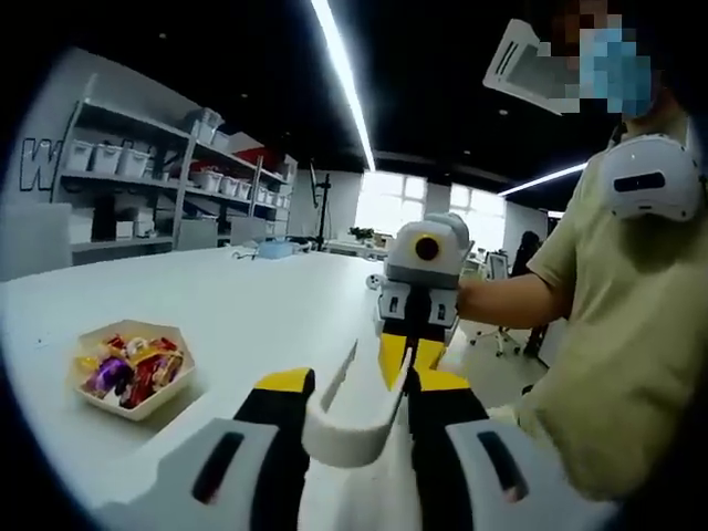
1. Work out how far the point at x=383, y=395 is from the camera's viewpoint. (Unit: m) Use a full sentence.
The distance from the camera to the point at x=383, y=395 is 0.27 metres.
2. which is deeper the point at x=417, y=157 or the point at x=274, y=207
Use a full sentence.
Of the point at x=417, y=157 and the point at x=274, y=207, the more remote from the camera is the point at x=417, y=157.
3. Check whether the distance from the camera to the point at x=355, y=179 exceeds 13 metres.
No.
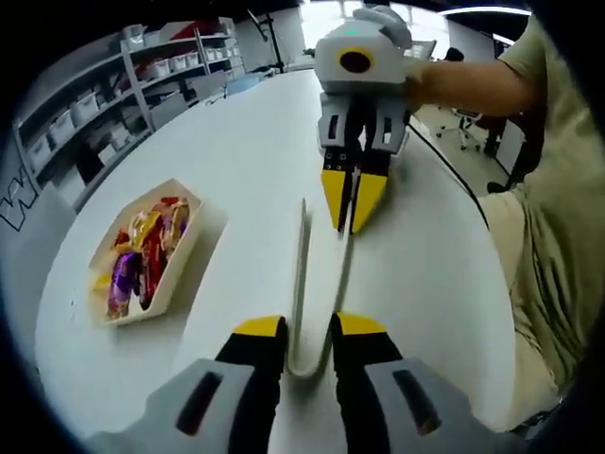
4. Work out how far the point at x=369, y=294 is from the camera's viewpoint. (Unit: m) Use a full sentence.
The distance from the camera to the point at x=369, y=294 is 0.13 metres.
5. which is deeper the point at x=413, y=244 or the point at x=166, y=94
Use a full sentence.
Of the point at x=413, y=244 and the point at x=166, y=94, the more remote from the camera is the point at x=166, y=94.
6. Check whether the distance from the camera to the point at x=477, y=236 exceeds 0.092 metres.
Yes.
